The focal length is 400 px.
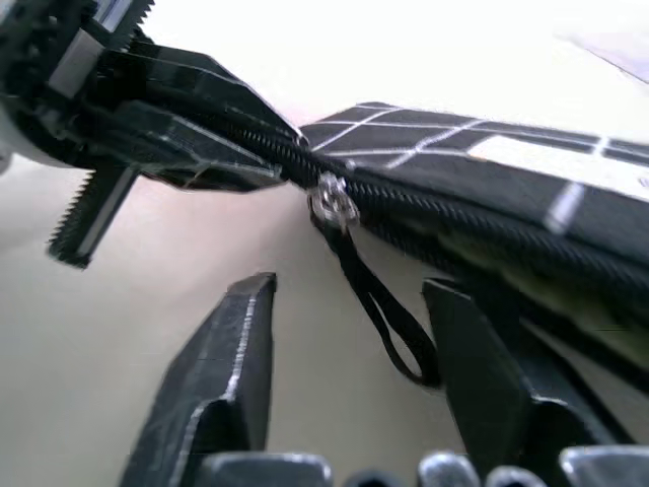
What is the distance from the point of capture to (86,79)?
108 millimetres

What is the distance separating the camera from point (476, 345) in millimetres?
74

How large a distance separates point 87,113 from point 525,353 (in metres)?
0.123

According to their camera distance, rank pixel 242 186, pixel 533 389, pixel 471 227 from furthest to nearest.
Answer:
pixel 242 186 → pixel 471 227 → pixel 533 389

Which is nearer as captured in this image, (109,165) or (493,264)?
(493,264)

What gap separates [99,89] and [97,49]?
1.0 centimetres

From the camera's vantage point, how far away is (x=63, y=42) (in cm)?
10.1

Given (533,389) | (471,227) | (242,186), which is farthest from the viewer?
(242,186)

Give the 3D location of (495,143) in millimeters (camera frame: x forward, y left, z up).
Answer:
(114, -50, 29)

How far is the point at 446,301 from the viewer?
3.35 inches

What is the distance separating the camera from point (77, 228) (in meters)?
0.122

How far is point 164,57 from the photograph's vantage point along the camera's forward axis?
11.2cm

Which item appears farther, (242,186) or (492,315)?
(242,186)

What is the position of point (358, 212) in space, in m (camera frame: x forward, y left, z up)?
(0.094, -0.009, 0.007)

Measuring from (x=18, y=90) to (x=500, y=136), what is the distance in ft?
0.431

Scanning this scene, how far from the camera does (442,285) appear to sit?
3.44 inches

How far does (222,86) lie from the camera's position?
0.350 ft

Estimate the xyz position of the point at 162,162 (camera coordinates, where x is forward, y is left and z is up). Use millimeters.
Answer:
(109, 43, 22)

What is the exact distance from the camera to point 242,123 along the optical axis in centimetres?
10.4

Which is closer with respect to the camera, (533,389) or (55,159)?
(533,389)

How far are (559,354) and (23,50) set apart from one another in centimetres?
13.4

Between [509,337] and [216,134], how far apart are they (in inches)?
3.34

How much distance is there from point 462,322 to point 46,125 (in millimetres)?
116
